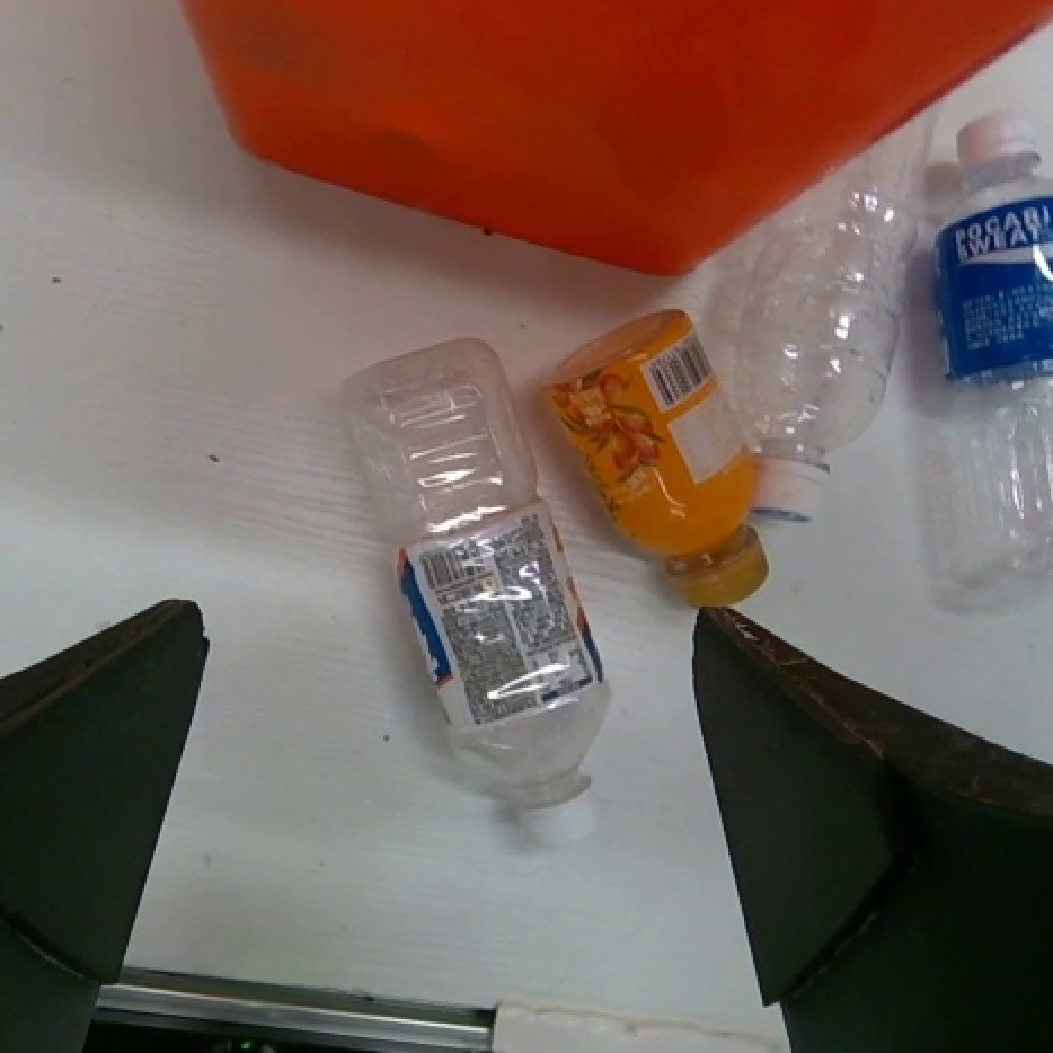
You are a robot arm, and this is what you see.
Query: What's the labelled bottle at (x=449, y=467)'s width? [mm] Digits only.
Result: 61
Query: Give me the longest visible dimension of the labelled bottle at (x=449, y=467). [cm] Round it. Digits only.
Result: 20
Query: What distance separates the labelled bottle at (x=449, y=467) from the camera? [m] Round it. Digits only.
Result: 0.32
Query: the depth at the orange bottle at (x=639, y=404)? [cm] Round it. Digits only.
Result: 33
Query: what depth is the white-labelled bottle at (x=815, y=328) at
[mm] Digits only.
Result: 366
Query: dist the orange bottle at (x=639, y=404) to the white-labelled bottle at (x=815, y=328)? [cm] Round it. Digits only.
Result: 10
